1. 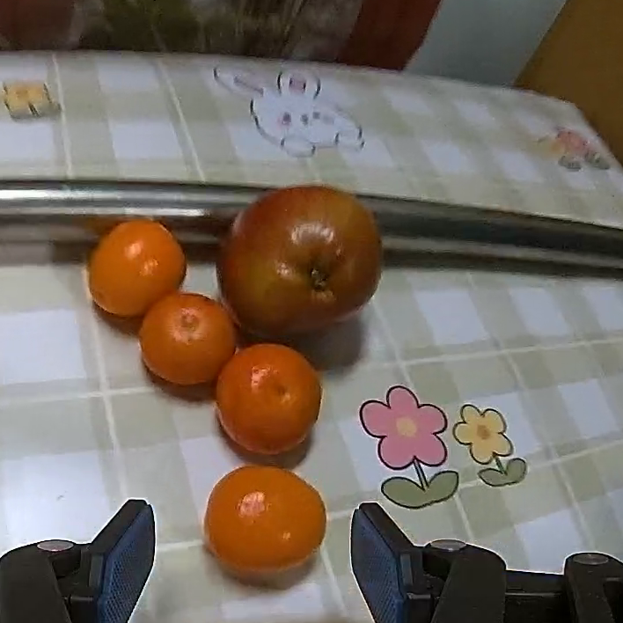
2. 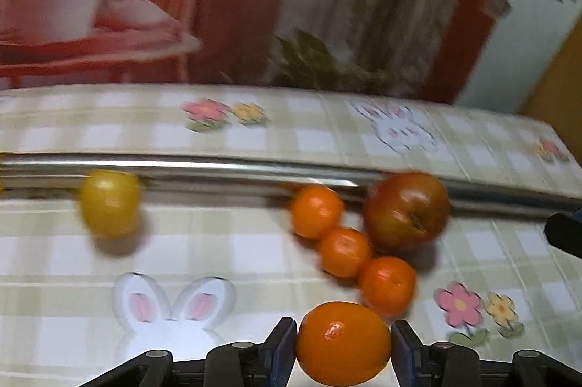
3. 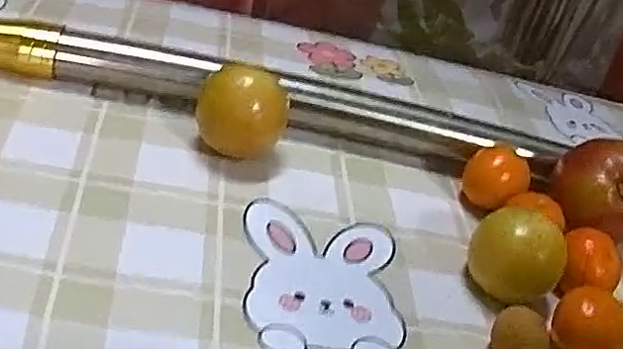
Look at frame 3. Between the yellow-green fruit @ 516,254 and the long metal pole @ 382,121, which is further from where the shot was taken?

long metal pole

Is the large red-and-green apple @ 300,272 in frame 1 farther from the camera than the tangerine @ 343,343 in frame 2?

yes

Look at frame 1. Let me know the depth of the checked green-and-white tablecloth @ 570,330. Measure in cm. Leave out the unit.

33.9

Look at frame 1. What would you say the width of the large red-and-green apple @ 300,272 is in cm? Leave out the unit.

6.4

